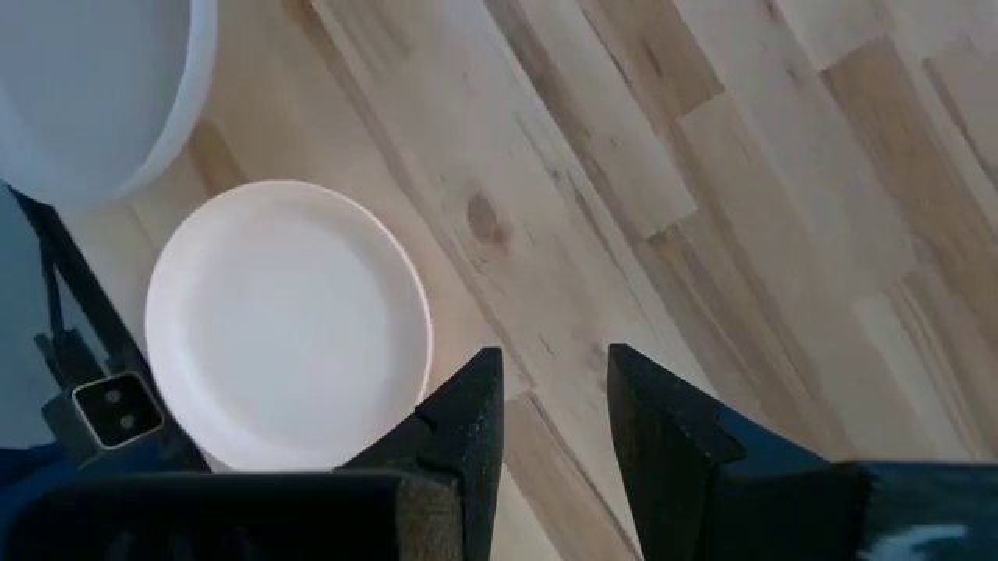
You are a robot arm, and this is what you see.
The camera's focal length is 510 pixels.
fingers to the plate at (289,332) forward along the tool axis: 19.7 cm.
the plate at (289,332) left-right relation to gripper: Left.
